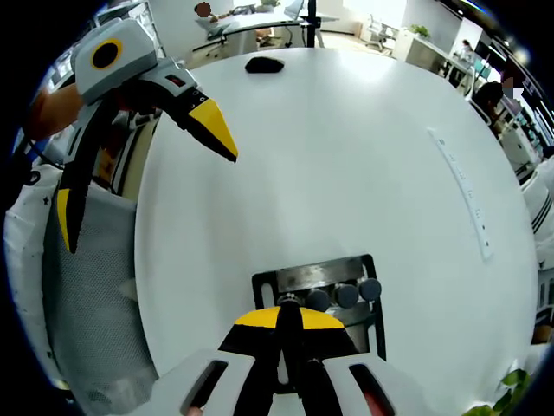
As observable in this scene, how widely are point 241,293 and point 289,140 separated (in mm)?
217

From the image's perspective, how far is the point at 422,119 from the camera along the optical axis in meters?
0.285

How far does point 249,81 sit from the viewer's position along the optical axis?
320 millimetres

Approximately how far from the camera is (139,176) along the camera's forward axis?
1.133 metres

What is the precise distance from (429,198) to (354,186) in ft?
0.440

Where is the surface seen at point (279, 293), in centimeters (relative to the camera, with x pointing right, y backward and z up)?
(-0.6, -14.8, -6.0)

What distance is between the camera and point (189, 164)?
0.812 ft

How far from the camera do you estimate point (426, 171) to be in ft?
0.780

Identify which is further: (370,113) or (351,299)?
(370,113)

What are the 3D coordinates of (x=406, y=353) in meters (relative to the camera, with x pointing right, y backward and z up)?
(0.156, -0.155, -0.170)

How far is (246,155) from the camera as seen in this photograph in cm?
24.7

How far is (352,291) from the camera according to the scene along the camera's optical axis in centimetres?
12.8

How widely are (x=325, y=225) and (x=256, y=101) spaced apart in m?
0.264

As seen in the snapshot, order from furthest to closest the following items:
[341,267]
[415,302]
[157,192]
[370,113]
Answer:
[370,113] → [157,192] → [415,302] → [341,267]

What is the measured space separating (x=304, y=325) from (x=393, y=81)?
590mm

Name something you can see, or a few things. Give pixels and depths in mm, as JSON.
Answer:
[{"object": "vise", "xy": [322, 278], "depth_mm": 151}]

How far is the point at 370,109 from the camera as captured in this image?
283 millimetres

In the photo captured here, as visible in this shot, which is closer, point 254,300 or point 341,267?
point 341,267
